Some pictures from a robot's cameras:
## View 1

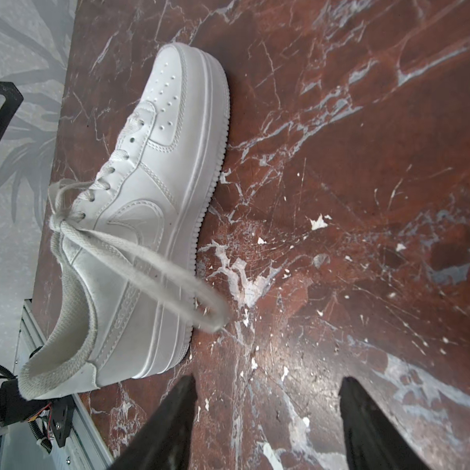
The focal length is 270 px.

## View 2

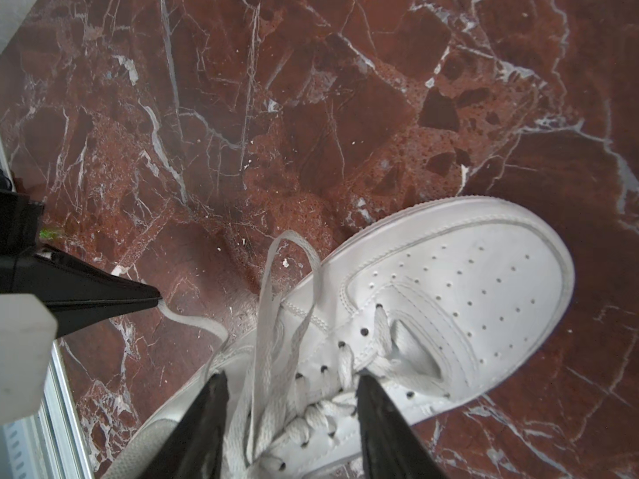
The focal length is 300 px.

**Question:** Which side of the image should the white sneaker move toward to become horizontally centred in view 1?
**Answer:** right

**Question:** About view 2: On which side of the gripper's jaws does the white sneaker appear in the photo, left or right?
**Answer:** right

